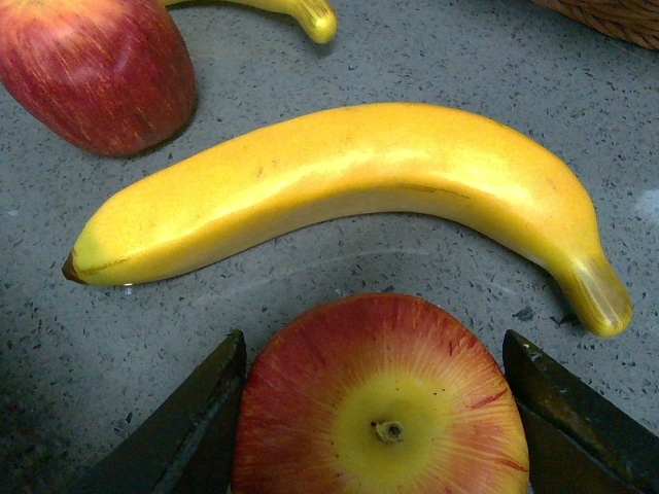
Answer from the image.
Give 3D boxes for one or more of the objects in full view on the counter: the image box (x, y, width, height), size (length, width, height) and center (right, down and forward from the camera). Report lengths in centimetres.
yellow banana: [63, 103, 569, 234]; [18.2, 6.8, 3.8]; [0.7, -1.2, 14.7] cm

